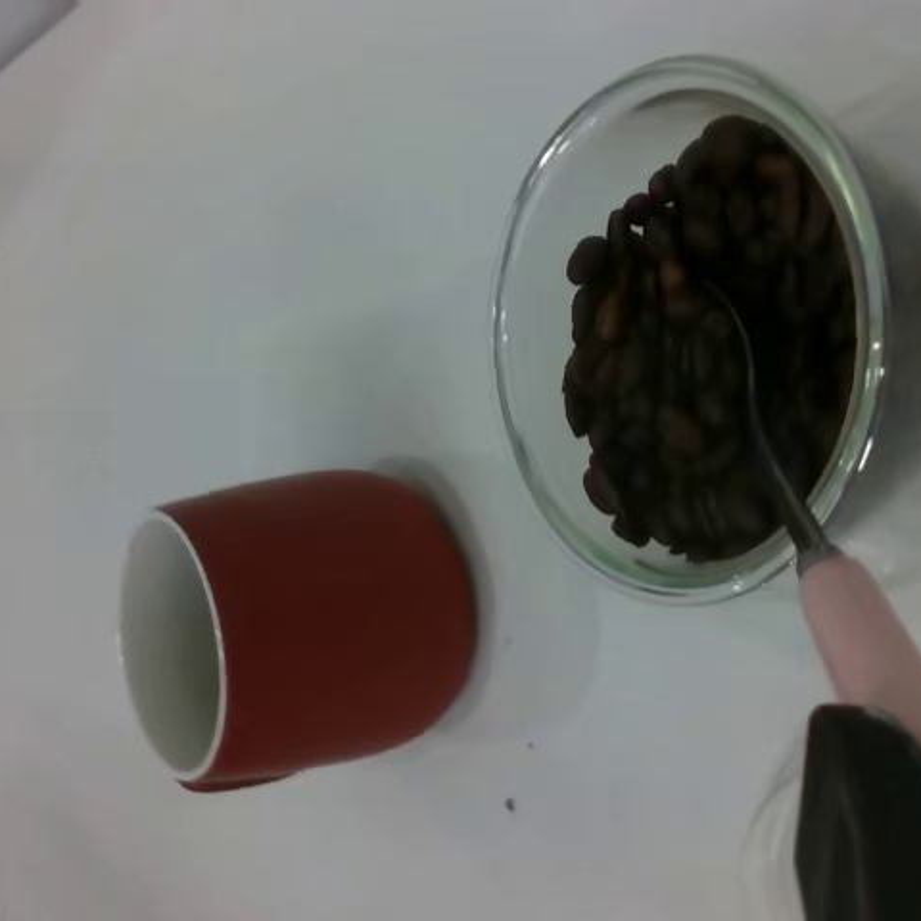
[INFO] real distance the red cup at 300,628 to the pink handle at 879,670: 21 cm
